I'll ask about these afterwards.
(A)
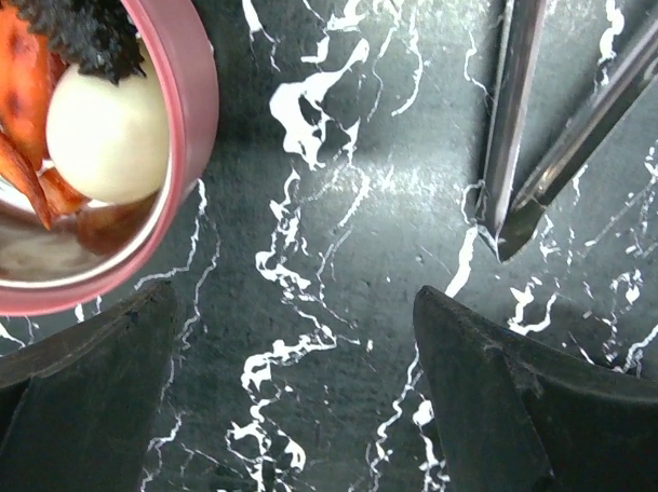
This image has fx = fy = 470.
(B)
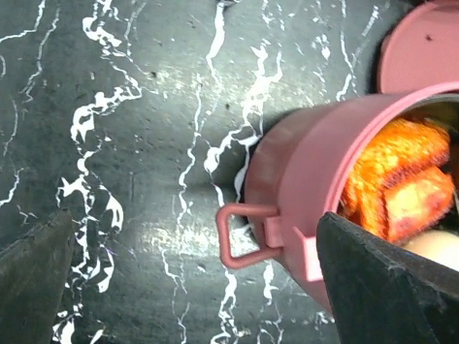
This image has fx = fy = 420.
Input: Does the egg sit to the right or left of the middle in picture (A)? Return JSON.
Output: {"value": "left"}
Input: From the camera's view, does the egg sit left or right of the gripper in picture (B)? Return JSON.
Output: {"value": "right"}
